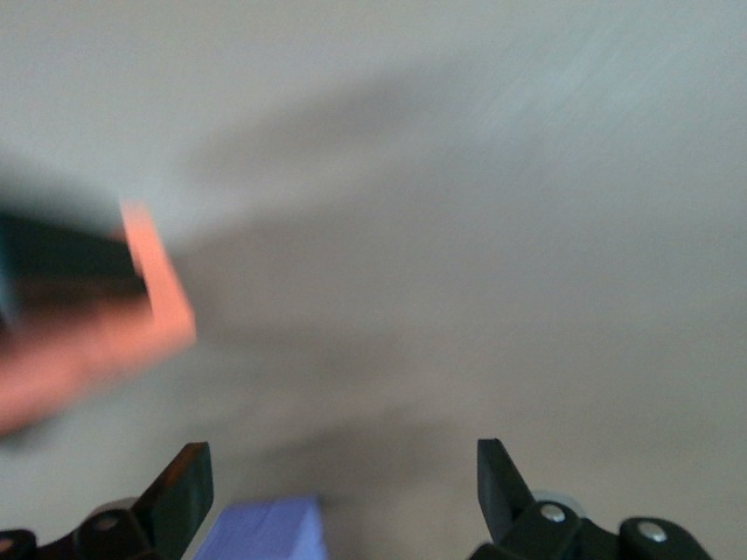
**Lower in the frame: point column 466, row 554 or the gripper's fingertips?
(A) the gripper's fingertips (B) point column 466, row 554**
B

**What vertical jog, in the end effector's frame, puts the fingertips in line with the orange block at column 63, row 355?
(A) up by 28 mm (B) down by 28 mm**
A

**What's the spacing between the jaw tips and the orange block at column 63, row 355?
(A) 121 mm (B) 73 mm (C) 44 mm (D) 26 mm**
A

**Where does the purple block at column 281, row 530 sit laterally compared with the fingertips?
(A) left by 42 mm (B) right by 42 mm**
A

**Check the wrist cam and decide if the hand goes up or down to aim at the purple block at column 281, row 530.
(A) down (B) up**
A

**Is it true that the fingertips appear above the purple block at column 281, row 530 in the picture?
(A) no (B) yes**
B

